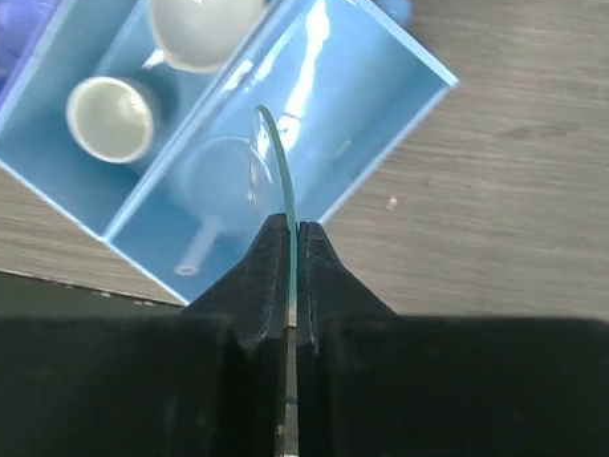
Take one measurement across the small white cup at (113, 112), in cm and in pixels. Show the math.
Physical span ≈ 4.4 cm
Edges: (113, 77), (113, 162)
Apparent span = 162 - 77 = 85 px
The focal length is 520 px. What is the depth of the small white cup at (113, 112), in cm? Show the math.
Depth = focal length * physical span / apparent span = 520 * 4.4 / 85 = 26.9 cm
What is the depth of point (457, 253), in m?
0.31
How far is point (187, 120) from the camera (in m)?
0.23
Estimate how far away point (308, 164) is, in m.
0.30
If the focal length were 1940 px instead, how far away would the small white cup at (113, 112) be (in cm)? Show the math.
Depth = focal length * physical span / apparent span = 1940 * 4.4 / 85 = 100.4 cm
